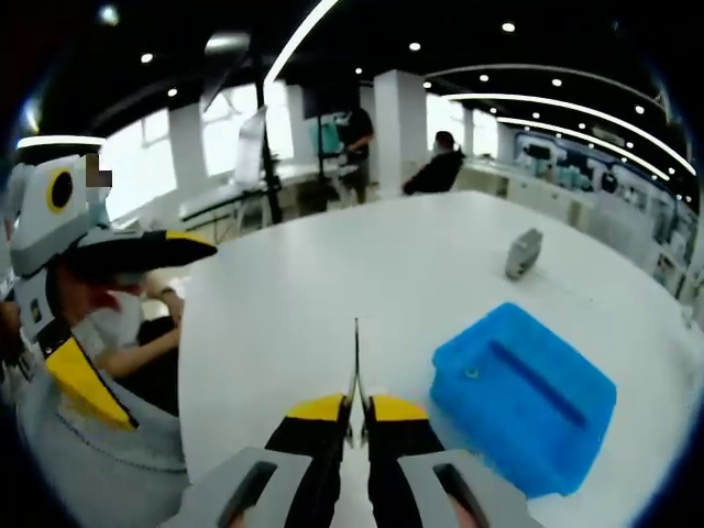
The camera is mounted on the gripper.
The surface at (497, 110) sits 3664 mm from the camera.
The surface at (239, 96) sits 2361 mm from the camera.
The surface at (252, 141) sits 563 mm from the camera.
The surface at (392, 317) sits 289 mm from the camera.
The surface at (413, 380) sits 209 mm from the camera.
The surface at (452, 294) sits 319 mm from the camera.
